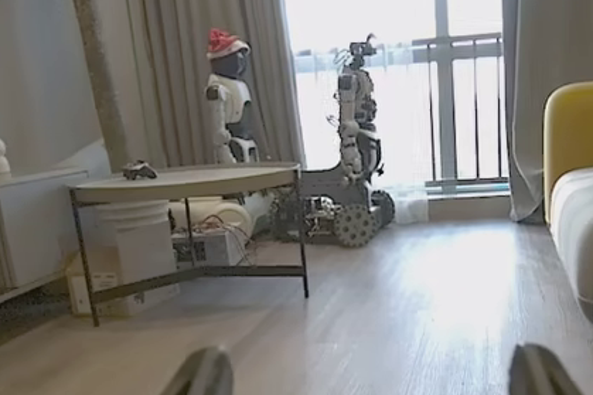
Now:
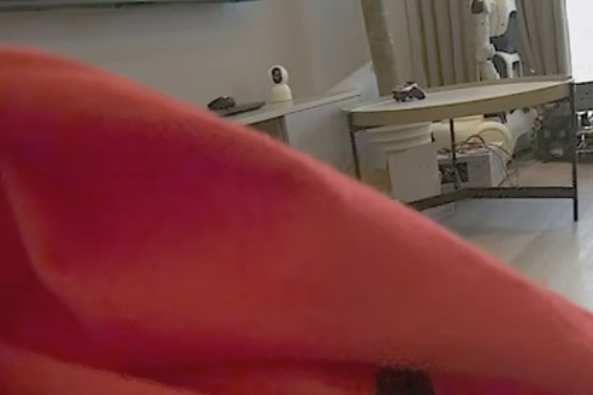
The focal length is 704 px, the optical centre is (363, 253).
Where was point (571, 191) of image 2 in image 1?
[300, 270]
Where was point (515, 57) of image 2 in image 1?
[251, 143]
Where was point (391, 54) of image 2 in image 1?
[123, 133]
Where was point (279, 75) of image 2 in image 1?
out of view
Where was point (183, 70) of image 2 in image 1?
out of view
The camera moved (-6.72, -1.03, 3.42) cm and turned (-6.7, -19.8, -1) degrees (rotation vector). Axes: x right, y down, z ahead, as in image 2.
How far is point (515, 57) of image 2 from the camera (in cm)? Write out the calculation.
Match in image 1: (251, 143)
Lens distortion: small
Without the rotation = (251, 143) rotated by (6.7, 19.8, 1) degrees = (500, 55)
Disparity in x = 500 − 515 = -15 px
Pixels from centre = 500 − 363 = 137 px
Depth = (focal length × move right − pixels from centre × move ahead) / disparity = (704 × (-6.72) − 137 × 3.42) / (-15) = (-4730.88 − 468.54) / (-15) = -5199.42 / (-15) = 346.6 cm
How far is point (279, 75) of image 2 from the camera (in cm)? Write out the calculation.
Match in image 1: out of view, so can't triangulate
Estimated depth ≈ 273.1 cm
